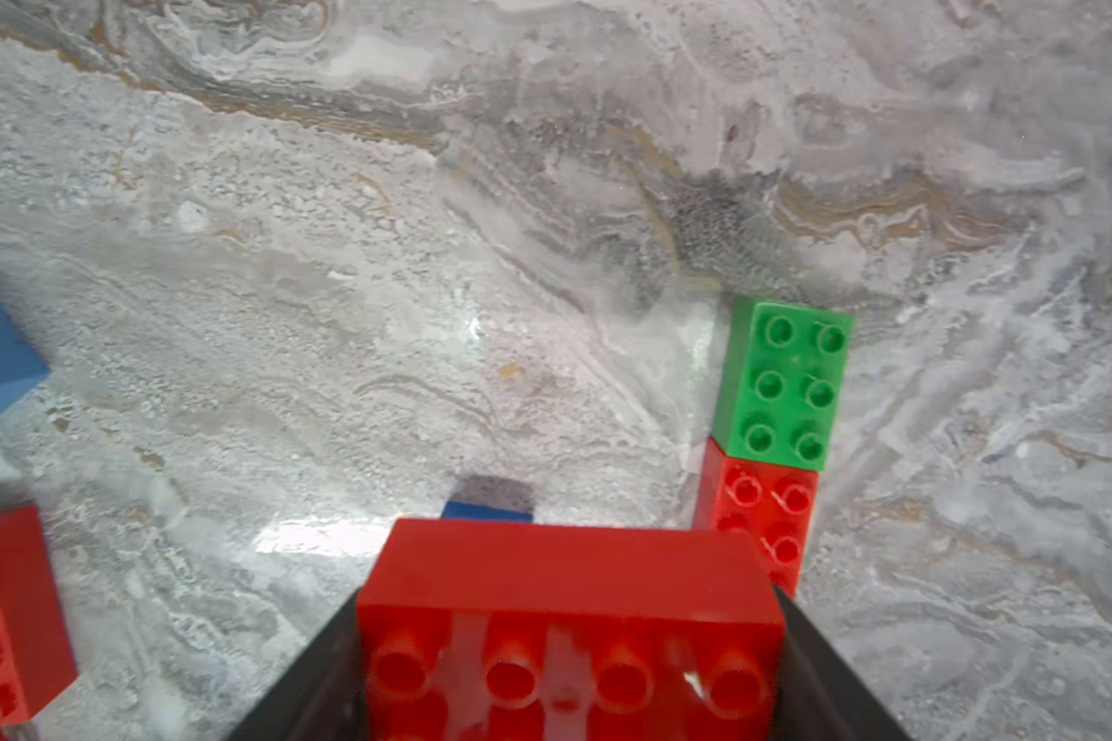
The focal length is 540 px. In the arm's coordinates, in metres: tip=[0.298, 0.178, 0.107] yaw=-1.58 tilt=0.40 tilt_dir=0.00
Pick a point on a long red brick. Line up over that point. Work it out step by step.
Long red brick: at (574, 669)
Where the gripper would land: (564, 615)
Error right in the image ~ 0.001 m
Error up in the image ~ 0.004 m
Image right, in the arm's axes = (cos(yaw), sin(yaw)) = (cos(-1.58), sin(-1.58)) = (-0.009, -1.000)
Image up, in the arm's axes = (-sin(yaw), cos(yaw)) = (1.000, -0.009)
Move = error right * image right + error up * image up = 0.001 * (-0.009, -1.000) + 0.004 * (1.000, -0.009) = (0.004, -0.001) m
New position = tip + move = (0.298, 0.178) + (0.004, -0.001) = (0.302, 0.177) m
Distance to move = sqrt(0.004**2 + (-0.001)**2) = 0.004 m
Lined up before the move (within 0.02 m)? 0.004 < 0.02, so yes
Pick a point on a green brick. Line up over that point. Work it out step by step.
Green brick: at (783, 385)
Where the gripper would land: (564, 615)
Error right in the image ~ 0.066 m
Error up in the image ~ 0.026 m
Image right, in the arm's axes = (cos(yaw), sin(yaw)) = (cos(-1.58), sin(-1.58)) = (-0.009, -1.000)
Image up, in the arm's axes = (-sin(yaw), cos(yaw)) = (1.000, -0.009)
Move = error right * image right + error up * image up = 0.066 * (-0.009, -1.000) + 0.026 * (1.000, -0.009) = (0.025, -0.066) m
New position = tip + move = (0.298, 0.178) + (0.025, -0.066) = (0.323, 0.112) m
Distance to move = sqrt(0.025**2 + (-0.066)**2) = 0.071 m
Lined up before the move (within 0.02 m)? 0.071 >= 0.02, so no
